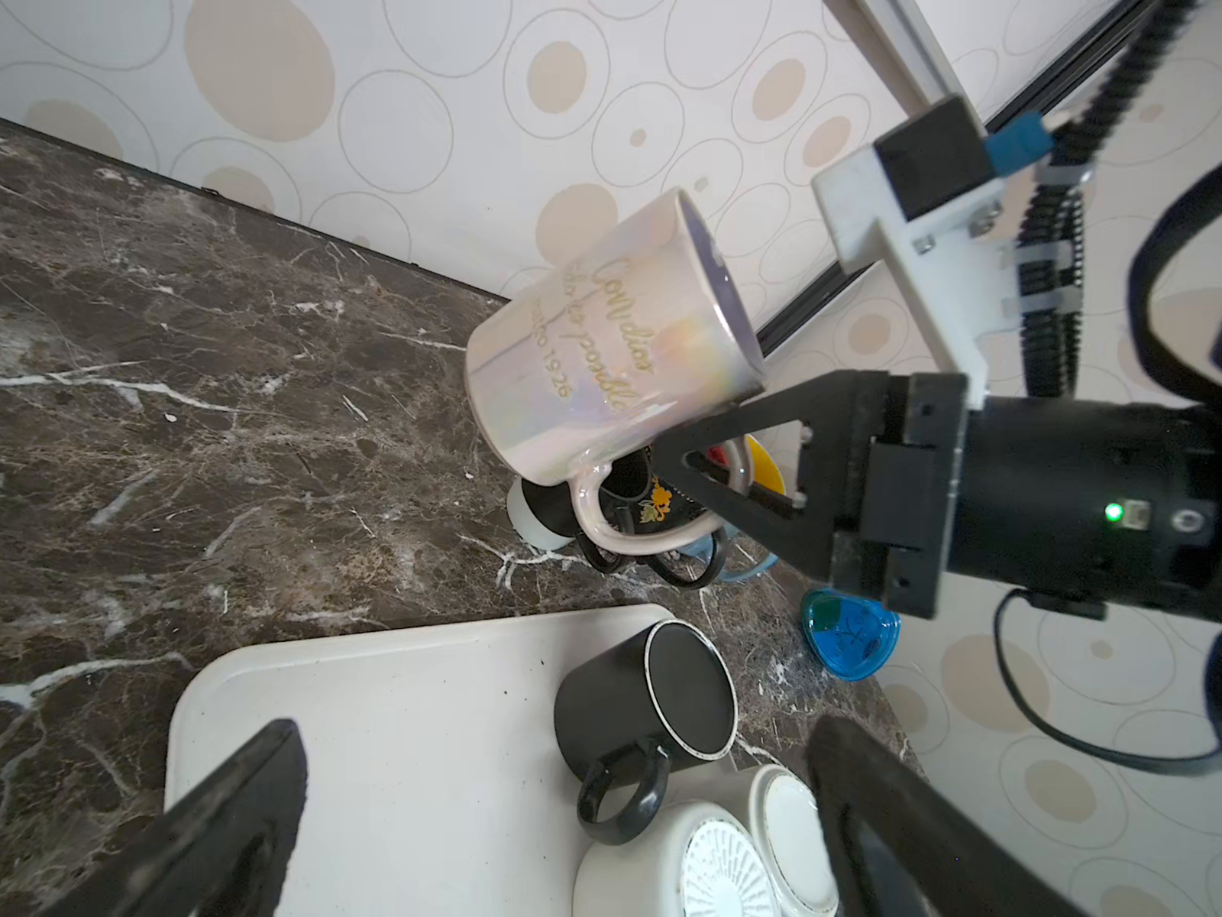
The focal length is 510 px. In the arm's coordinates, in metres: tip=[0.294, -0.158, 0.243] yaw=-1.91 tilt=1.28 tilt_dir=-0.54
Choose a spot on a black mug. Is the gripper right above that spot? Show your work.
Black mug: at (658, 698)
Going straight down, the gripper lands at: (267, 890)
Error right in the image ≈ 0.165 m
Error up in the image ≈ 0.083 m
Image right, in the arm's axes = (cos(yaw), sin(yaw)) = (cos(-1.91), sin(-1.91)) = (-0.333, -0.943)
Image up, in the arm's axes = (-sin(yaw), cos(yaw)) = (0.943, -0.333)
Move = error right · image right + error up · image up = 0.165 · (-0.333, -0.943) + 0.083 · (0.943, -0.333) = (0.023, -0.183) m
Goal = tip + move = (0.294, -0.158) + (0.023, -0.183) = (0.317, -0.341) m
Length of the move = √(0.023² + (-0.183)²) = 0.184 m
Lined up (within 0.02 m)? 0.184 ≥ 0.02, so no
